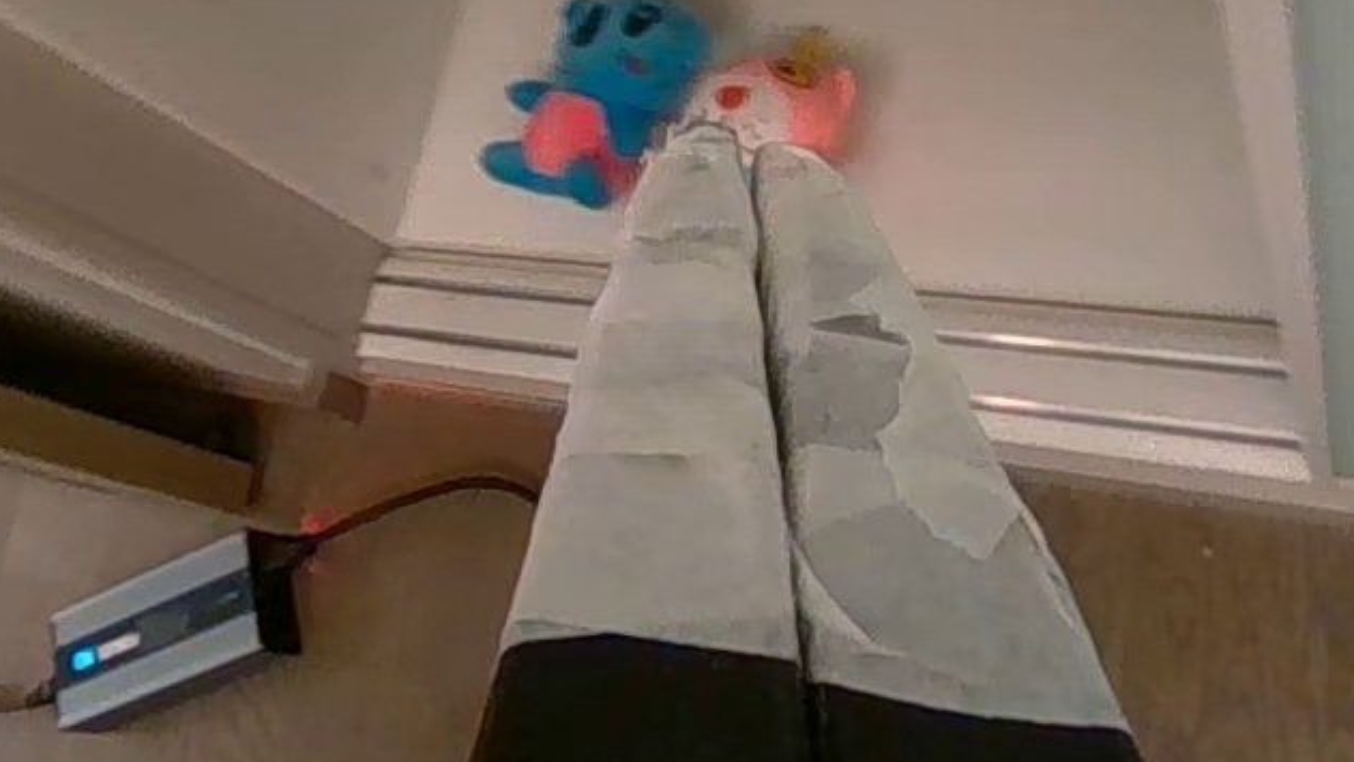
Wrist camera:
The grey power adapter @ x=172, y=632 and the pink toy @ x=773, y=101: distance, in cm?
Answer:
65.9 centimeters
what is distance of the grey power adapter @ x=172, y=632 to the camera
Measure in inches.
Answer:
44.6 inches
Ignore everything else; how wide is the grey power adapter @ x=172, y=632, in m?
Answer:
0.112 meters
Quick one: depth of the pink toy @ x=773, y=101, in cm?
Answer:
92.1 centimeters
